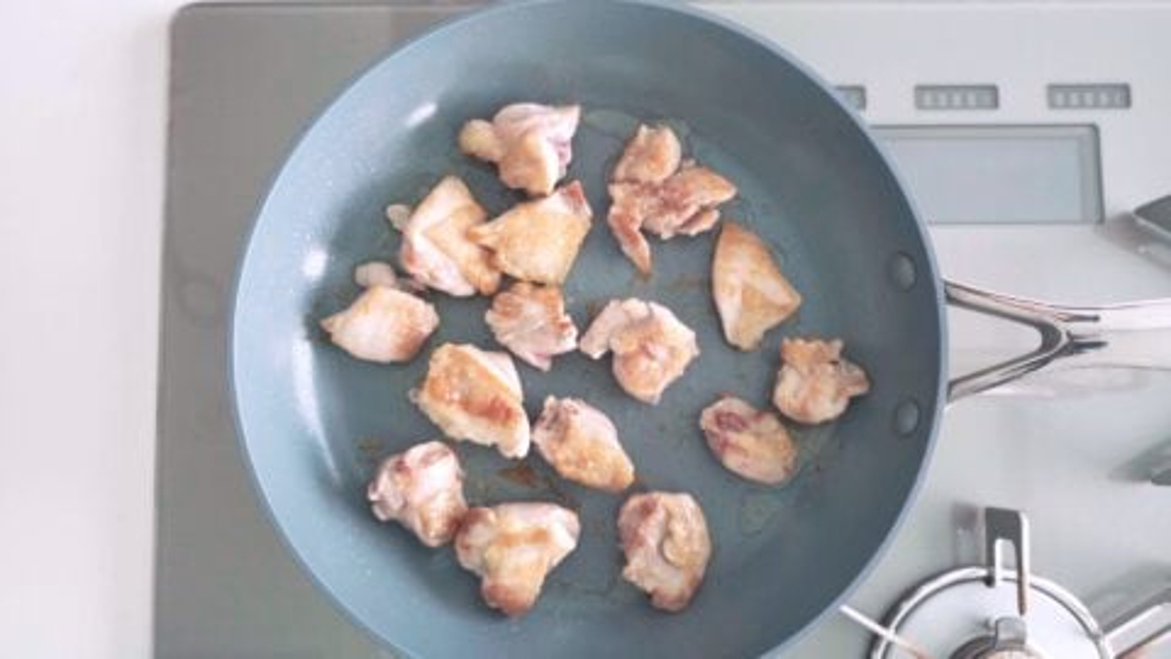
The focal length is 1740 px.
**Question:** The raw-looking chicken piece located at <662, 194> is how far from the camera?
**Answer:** 67.1 centimetres

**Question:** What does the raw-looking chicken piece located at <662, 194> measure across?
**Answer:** 4.4 centimetres

